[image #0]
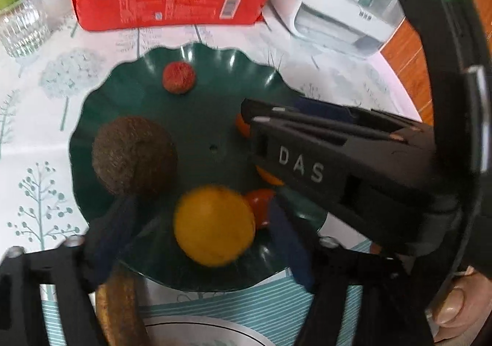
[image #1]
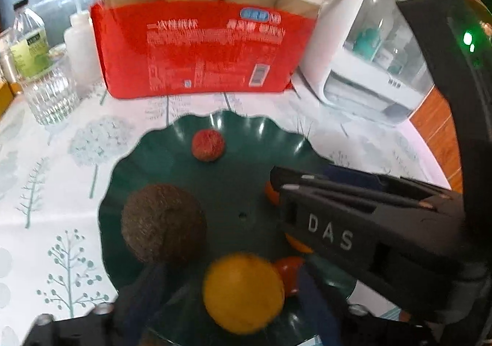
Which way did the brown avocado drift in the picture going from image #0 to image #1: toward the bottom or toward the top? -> toward the bottom
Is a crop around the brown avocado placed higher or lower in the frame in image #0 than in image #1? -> higher
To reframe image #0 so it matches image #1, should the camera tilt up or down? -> up
